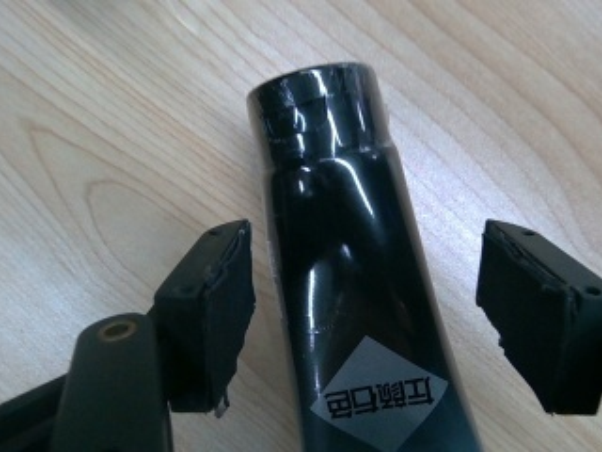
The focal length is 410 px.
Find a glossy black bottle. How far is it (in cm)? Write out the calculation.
Location: (382, 402)
Edge pixels: (278, 277), (422, 253)
Span in pixels = √((422 − 278)² + (277 − 253)²) = 146 px
Real span ≈ 4.0 cm
Depth = focal length × real span / span in pixels = 410 × 4.0 / 146 = 11.2 cm
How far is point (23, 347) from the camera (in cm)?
13.4
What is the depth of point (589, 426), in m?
0.137
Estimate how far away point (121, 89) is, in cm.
14.0
